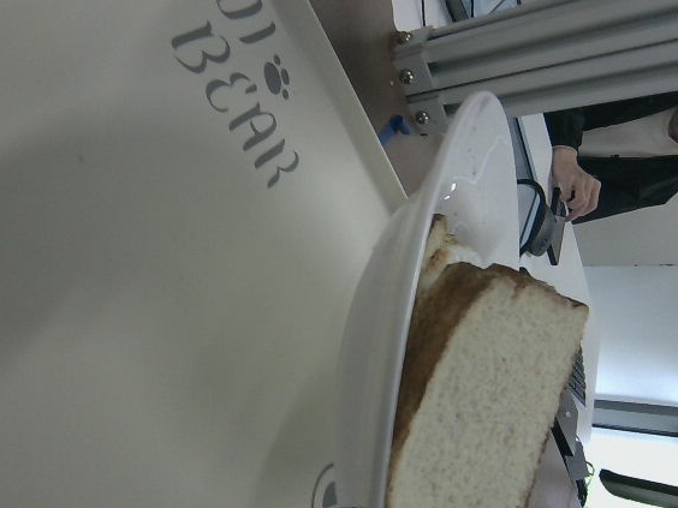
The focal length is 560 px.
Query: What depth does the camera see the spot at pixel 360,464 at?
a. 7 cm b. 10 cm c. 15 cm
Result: c. 15 cm
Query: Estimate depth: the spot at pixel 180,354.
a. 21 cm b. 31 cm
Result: a. 21 cm
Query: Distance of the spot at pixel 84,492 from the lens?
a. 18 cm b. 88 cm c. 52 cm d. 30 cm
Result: a. 18 cm
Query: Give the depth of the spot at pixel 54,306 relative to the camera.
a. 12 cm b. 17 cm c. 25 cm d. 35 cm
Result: b. 17 cm
